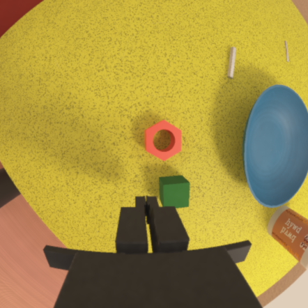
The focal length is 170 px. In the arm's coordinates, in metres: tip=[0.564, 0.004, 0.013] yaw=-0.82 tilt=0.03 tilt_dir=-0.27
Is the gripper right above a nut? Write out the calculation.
Nut: pixel (173, 144)
Going straight down, the gripper lands at: (142, 189)
Error right in the image ≈ 0.032 m
Error up in the image ≈ 0.058 m
Image right, in the arm's axes = (cos(yaw), sin(yaw)) = (cos(-0.82), sin(-0.82)) = (0.682, -0.731)
Image up, in the arm's axes = (-sin(yaw), cos(yaw)) = (0.731, 0.682)
Move = error right * image right + error up * image up = 0.032 * (0.682, -0.731) + 0.058 * (0.731, 0.682) = (0.064, 0.016) m
Goal = tip + move = (0.564, 0.004) + (0.064, 0.016) = (0.628, 0.020) m
Length of the move = sqrt(0.064^2 + 0.016^2) = 0.066 m
Lined up (within 0.02 m)? 0.066 >= 0.02, so no
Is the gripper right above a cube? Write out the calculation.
Cube: pixel (174, 191)
Going straight down, the gripper lands at: (142, 189)
Error right in the image ≈ 0.033 m
Error up in the image ≈ 0.009 m
Image right, in the arm's axes = (cos(yaw), sin(yaw)) = (cos(-0.82), sin(-0.82)) = (0.682, -0.731)
Image up, in the arm's axes = (-sin(yaw), cos(yaw)) = (0.731, 0.682)
Move = error right * image right + error up * image up = 0.033 * (0.682, -0.731) + 0.009 * (0.731, 0.682) = (0.029, -0.018) m
Goal = tip + move = (0.564, 0.004) + (0.029, -0.018) = (0.593, -0.014) m
Length of the move = sqrt(0.029^2 + (-0.018)^2) = 0.034 m
Lined up (within 0.02 m)? 0.034 >= 0.02, so no
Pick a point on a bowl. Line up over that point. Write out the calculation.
Bowl: pixel (277, 145)
Going straight down, the gripper lands at: (142, 189)
Error right in the image ≈ 0.216 m
Error up in the image ≈ 0.063 m
Image right, in the arm's axes = (cos(yaw), sin(yaw)) = (cos(-0.82), sin(-0.82)) = (0.682, -0.731)
Image up, in the arm's axes = (-sin(yaw), cos(yaw)) = (0.731, 0.682)
Move = error right * image right + error up * image up = 0.216 * (0.682, -0.731) + 0.063 * (0.731, 0.682) = (0.193, -0.115) m
Goal = tip + move = (0.564, 0.004) + (0.193, -0.115) = (0.757, -0.111) m
Length of the move = sqrt(0.193^2 + (-0.115)^2) = 0.225 m
Already lined up (within 0.02 m)? 0.225 >= 0.02, so no
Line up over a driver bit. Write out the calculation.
Driver bit: pixel (231, 63)
Going straight down, the gripper lands at: (142, 189)
Error right in the image ≈ 0.118 m
Error up in the image ≈ 0.172 m
Image right, in the arm's axes = (cos(yaw), sin(yaw)) = (cos(-0.82), sin(-0.82)) = (0.682, -0.731)
Image up, in the arm's axes = (-sin(yaw), cos(yaw)) = (0.731, 0.682)
Move = error right * image right + error up * image up = 0.118 * (0.682, -0.731) + 0.172 * (0.731, 0.682) = (0.206, 0.031) m
Goal = tip + move = (0.564, 0.004) + (0.206, 0.031) = (0.770, 0.035) m
Length of the move = sqrt(0.206^2 + 0.031^2) = 0.208 m
Already lined up (within 0.02 m)? 0.208 >= 0.02, so no
